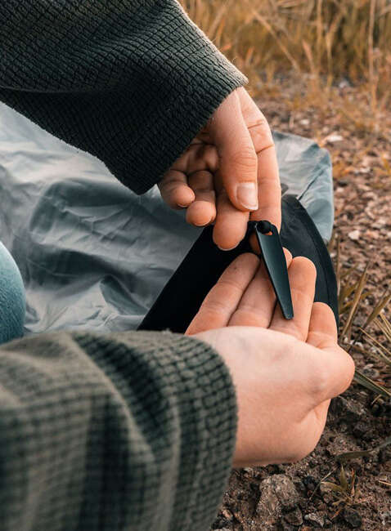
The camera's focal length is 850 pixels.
Question: Could you estimate how far the rock at (276,497) is from the camera? (in centimeters) Leave out the unit.
Answer: 71.7

Question: What's the z-distance of the black pouch from the camera? (in centimeters) Leave out the unit.
Answer: 77.5

Question: Which would the camera see as farther away: the point at (11,17) or the point at (147,442)?
Answer: point at (11,17)

Question: Let me know the depth of the point at (163,117). (in centimeters) Leave out the unit.
Answer: 75.7

Question: how far apart the rock at (276,497) and the black pouch at (217,261)
(in centimeters) Leave out the unit.
Answer: 21.4

Question: How far is the point at (209,194) away from the point at (163,117)? (in centimeters) Leave out the unit.
Answer: 8.1

Question: Camera-to-point at (209,194) range? (in centimeters) Leave out the unit.
Answer: 77.3

